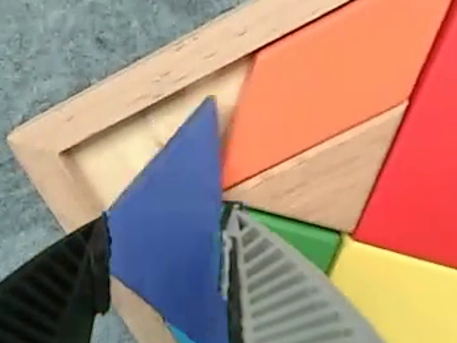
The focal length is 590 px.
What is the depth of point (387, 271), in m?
0.147
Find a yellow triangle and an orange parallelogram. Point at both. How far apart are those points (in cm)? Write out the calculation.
Yellow triangle: at (433, 308), depth: about 15.0 cm
Orange parallelogram: at (341, 69), depth: about 13.1 cm
Offset in the image plane: about 6.4 cm
Depth offset = 15.0 - 13.1 = 1.9 cm
Straight-line distance = sqrt(offset in the image plane^2 + depth offset^2) = sqrt(6.4^2 + 1.9^2) = 6.7 cm
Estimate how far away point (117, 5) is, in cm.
14.0
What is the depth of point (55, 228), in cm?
15.9
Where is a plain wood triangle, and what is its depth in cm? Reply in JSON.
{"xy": [322, 180], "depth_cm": 14.0}
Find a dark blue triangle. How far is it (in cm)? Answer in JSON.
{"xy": [177, 228], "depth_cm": 12.8}
